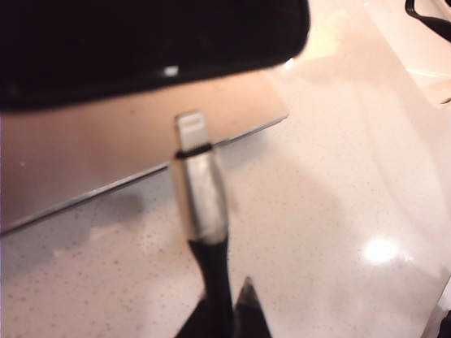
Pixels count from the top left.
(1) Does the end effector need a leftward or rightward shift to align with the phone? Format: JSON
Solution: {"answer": "left"}
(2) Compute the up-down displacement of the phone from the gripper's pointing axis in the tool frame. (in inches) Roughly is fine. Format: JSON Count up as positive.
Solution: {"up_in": 3}
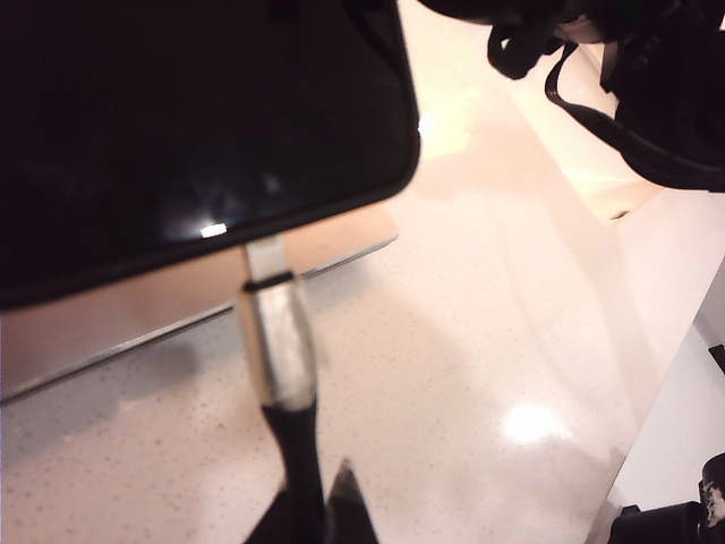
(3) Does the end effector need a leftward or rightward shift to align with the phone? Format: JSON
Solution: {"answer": "left"}
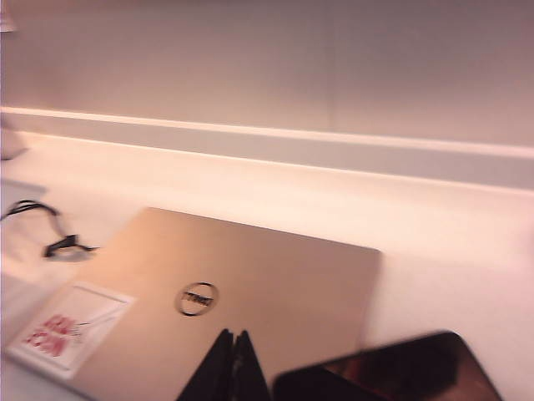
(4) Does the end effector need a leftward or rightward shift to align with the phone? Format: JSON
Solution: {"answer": "right"}
